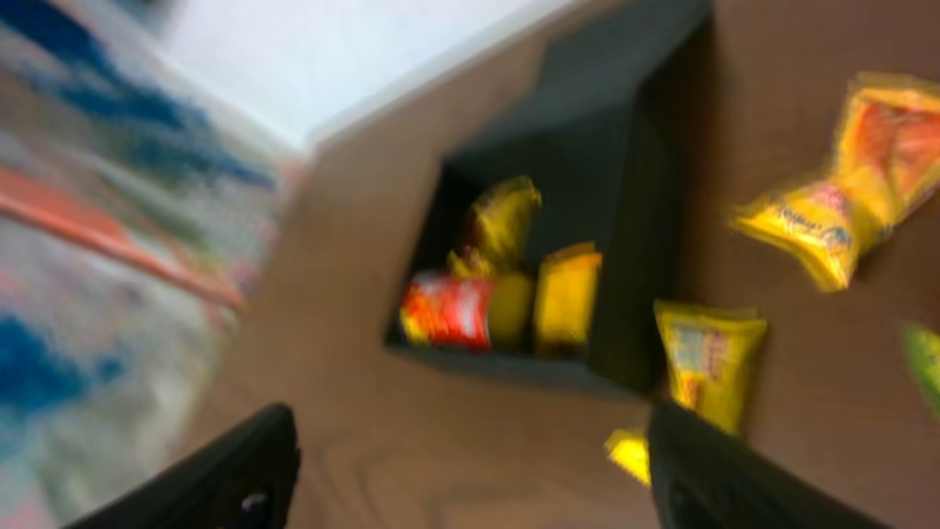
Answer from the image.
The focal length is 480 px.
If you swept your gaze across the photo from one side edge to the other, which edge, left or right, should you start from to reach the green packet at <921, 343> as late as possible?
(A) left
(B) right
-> A
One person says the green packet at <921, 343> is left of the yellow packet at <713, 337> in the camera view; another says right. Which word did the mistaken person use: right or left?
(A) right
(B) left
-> B
